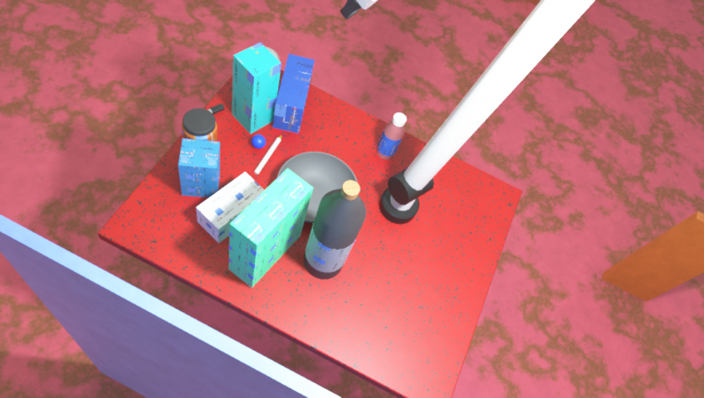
Can you tell how far the box seen at (268,227) is from the camera? 98 cm
How far is the marker seen at (267,155) from where the picture was taken? 129 cm
What is the depth value of the bottle seen at (391,137)? 129 cm
Which is at a greater distance from the camera, the spot at (301,237) or the spot at (351,192)? The spot at (301,237)
Please compute the straight-line distance between the box seen at (268,227) and the spot at (319,81). 144 cm
From the marker seen at (267,155), how far is the bottle seen at (391,137)? 29 cm
what is distance between the spot at (121,243) and the spot at (207,220) 18 cm
